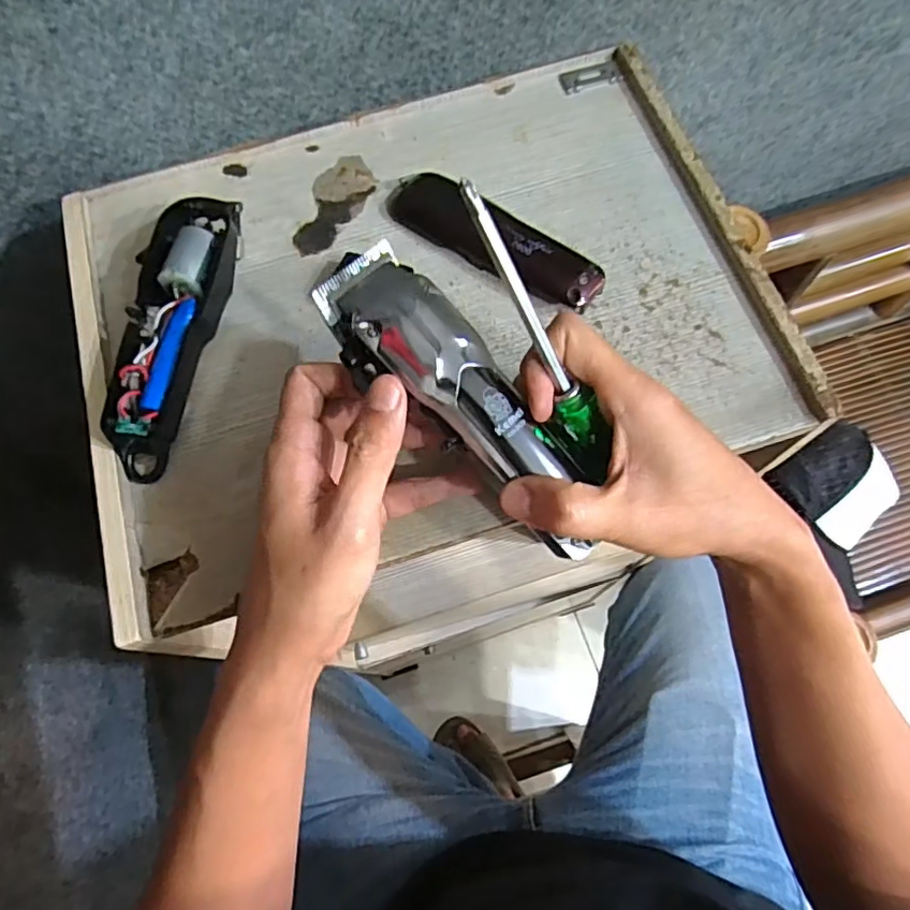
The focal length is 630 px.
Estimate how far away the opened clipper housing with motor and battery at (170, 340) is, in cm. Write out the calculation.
Endpoints: (201, 196), (138, 484)
Real size ≈ 17.2 cm
Size in the image = sqrt((201 - 138)^2 + (484 - 196)^2) = 295 px
Distance = focal length * real size / size in the image = 630 * 17.2 / 295 = 36.7 cm
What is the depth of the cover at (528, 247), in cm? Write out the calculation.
Endpoints: (397, 185), (595, 298)
Real size ≈ 14.1 cm
Size in the image = sqrt((595 - 397)^2 + (298 - 185)^2) = 228 px
Distance = focal length * real size / size in the image = 630 * 14.1 / 228 = 39.0 cm
